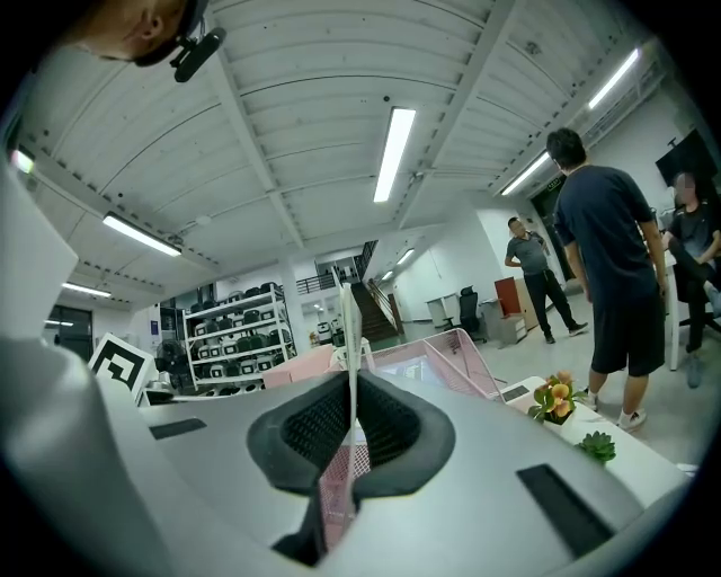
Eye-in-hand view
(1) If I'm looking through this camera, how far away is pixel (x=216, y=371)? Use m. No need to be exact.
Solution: roughly 2.30 meters
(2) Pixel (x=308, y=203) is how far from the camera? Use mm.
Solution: roughly 2262 millimeters
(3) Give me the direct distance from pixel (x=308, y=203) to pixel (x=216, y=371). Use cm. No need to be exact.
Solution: roughly 324 centimeters
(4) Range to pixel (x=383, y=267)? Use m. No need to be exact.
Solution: roughly 5.36 meters
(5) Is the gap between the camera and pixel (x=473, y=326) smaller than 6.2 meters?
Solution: yep
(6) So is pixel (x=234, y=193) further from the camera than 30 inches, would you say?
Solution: yep
